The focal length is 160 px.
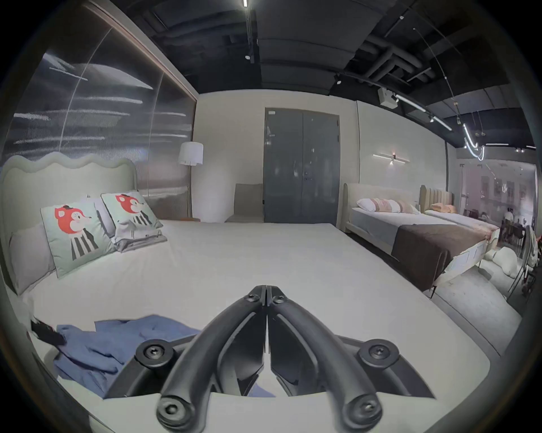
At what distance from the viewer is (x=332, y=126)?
102.91 inches

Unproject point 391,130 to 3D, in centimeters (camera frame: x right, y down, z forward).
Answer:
(269.7, -193.1, 256.7)

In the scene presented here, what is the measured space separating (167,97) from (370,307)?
2.965 meters

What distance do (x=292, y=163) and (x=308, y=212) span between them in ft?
3.090

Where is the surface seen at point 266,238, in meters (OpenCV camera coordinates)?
(-0.031, 0.130, 0.988)

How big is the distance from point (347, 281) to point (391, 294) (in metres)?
0.172

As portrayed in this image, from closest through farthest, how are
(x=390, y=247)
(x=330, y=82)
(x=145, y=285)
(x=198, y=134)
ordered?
(x=145, y=285)
(x=390, y=247)
(x=330, y=82)
(x=198, y=134)

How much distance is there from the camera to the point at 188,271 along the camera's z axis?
0.547 metres

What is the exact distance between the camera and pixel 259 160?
2.721 meters

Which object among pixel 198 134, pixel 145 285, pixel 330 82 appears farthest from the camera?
pixel 198 134

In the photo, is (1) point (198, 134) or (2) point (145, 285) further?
(1) point (198, 134)

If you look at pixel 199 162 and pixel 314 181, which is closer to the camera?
pixel 199 162

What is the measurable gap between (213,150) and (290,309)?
305.5cm

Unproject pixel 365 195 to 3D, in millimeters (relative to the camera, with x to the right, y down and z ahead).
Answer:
(1749, -406, 2635)

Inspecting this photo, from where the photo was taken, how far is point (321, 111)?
254.9cm

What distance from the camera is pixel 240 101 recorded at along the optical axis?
97.86 inches

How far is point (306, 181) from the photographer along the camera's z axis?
9.260 feet

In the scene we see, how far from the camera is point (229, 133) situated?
2601 mm

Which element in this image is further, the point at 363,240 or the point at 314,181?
the point at 314,181

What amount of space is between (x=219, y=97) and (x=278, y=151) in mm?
1649

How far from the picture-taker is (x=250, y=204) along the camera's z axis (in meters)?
2.076

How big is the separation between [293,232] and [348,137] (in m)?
2.645

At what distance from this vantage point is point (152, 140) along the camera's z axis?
152.6cm
